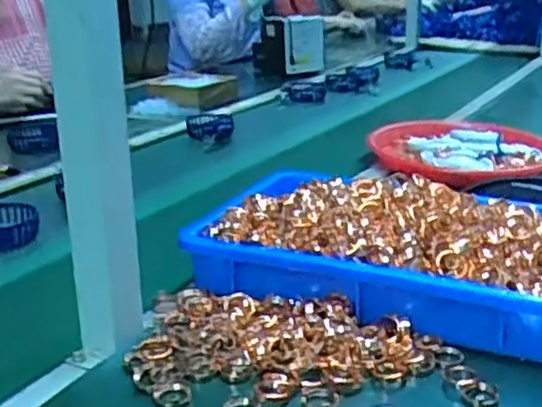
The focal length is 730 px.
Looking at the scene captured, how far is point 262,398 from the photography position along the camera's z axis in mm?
533

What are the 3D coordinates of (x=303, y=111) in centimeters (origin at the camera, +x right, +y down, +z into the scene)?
(6.8, -19.1, 150.2)

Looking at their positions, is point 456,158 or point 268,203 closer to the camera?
point 268,203

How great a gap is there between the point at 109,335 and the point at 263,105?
0.972m

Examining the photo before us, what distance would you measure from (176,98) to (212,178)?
0.384 meters

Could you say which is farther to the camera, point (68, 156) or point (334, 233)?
point (334, 233)

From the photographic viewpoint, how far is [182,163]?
3.550ft

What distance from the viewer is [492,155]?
1.077 metres

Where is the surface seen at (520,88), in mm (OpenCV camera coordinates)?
(647, -298, 1864)

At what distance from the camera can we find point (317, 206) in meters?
0.674

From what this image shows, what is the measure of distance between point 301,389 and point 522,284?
21.2 cm

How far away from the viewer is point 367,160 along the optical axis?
1133mm

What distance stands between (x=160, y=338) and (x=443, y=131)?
78.0 centimetres

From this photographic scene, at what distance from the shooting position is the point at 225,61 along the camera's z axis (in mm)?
1845

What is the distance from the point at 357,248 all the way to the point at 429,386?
137 mm

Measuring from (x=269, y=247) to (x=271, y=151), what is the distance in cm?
57.6

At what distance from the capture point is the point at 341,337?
1.925ft

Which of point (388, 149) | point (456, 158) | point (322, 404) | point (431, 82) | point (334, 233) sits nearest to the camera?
point (322, 404)

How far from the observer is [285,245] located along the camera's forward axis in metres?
0.659

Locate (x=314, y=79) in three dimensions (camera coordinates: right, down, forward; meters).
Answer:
(0.108, -0.310, 1.807)

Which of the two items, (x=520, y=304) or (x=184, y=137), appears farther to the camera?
(x=184, y=137)

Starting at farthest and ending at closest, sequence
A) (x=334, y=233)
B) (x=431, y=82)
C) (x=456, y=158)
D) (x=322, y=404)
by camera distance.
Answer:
(x=431, y=82) > (x=456, y=158) > (x=334, y=233) > (x=322, y=404)

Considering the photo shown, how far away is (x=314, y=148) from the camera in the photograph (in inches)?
50.76
